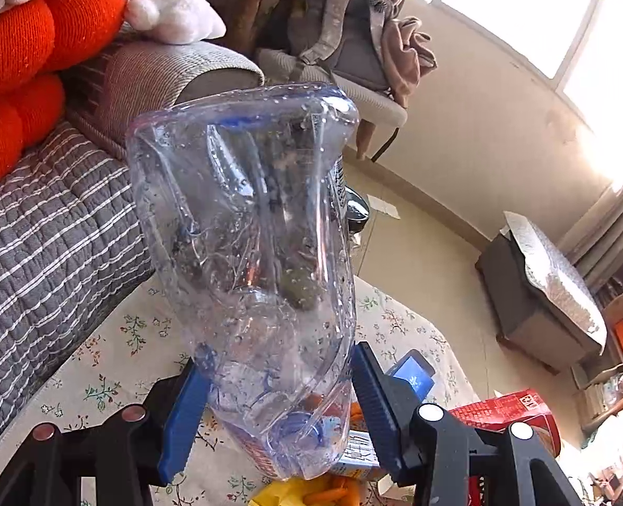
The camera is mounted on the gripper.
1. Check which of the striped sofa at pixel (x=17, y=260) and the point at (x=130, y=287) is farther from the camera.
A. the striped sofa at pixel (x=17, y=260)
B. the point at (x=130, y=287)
B
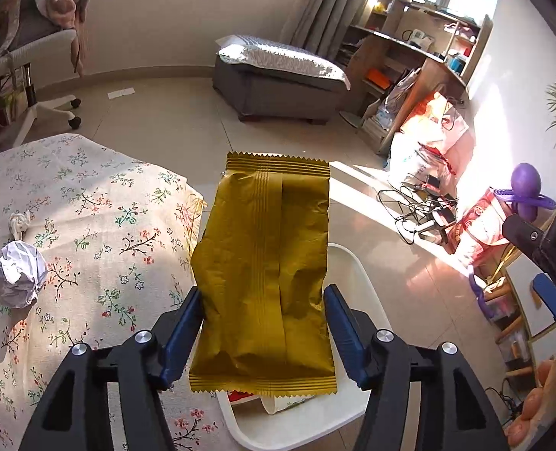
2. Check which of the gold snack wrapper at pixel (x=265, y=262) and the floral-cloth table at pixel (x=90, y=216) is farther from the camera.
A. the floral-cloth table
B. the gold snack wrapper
A
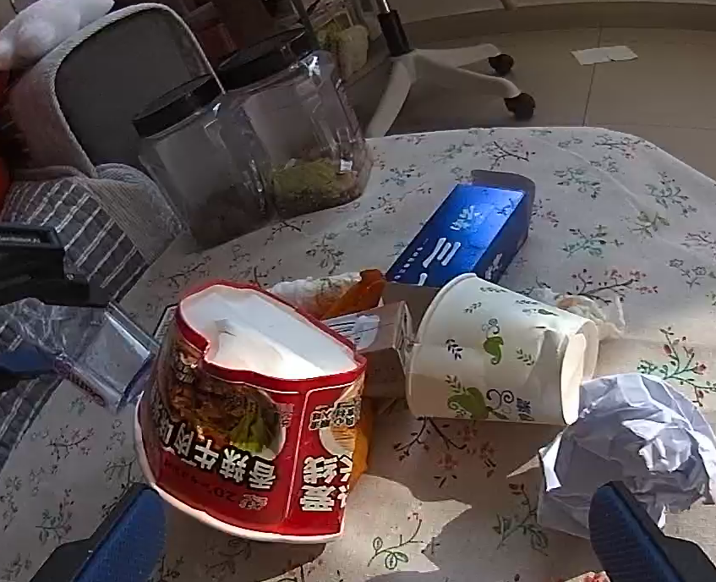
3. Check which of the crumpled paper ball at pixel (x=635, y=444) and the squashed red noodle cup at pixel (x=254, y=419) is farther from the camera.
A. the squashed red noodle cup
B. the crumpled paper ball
A
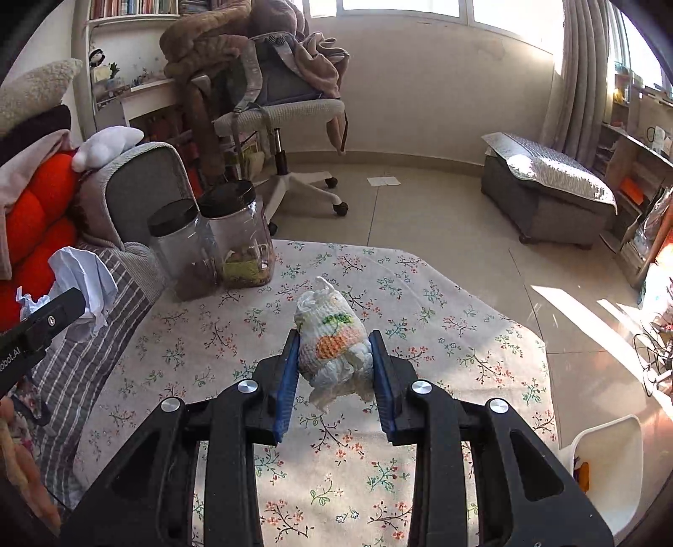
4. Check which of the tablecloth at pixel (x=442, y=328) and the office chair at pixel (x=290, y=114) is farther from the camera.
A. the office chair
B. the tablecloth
A
